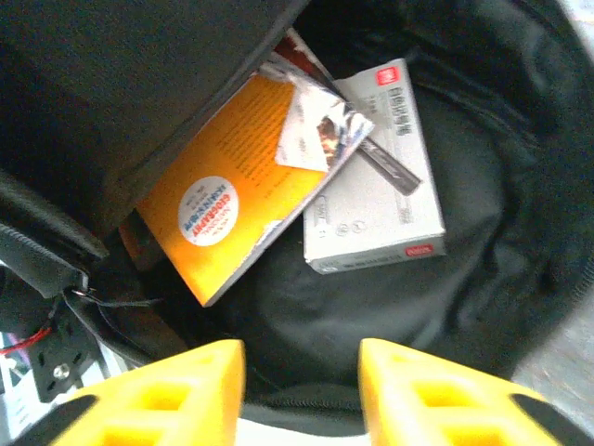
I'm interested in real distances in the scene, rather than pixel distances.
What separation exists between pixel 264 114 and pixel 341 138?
0.213ft

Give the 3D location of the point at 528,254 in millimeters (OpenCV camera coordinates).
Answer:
(136, 20, 215)

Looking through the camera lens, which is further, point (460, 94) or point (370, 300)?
point (460, 94)

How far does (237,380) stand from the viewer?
0.283 ft

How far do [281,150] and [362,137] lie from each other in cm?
5.5

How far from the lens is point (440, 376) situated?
71 millimetres

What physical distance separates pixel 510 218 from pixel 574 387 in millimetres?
99

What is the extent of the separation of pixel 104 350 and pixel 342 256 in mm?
262

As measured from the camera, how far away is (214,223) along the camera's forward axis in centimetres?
24.9

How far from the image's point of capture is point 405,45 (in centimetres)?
31.7

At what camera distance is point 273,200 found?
23.7 cm

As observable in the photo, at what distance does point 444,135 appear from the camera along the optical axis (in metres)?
0.278

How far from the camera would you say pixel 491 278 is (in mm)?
219

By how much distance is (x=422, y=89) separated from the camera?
29.9 centimetres

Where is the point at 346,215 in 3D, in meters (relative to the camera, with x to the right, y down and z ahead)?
(0.029, -0.003, 0.231)

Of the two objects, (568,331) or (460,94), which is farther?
(460,94)

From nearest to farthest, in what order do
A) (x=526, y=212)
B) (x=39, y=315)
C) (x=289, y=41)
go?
(x=526, y=212) < (x=289, y=41) < (x=39, y=315)

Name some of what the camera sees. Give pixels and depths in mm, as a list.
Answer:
- silvery packet (316,125): 236 mm
- grey box (380,186): 230 mm
- black pen (390,167): 232 mm
- orange book (223,200): 251 mm
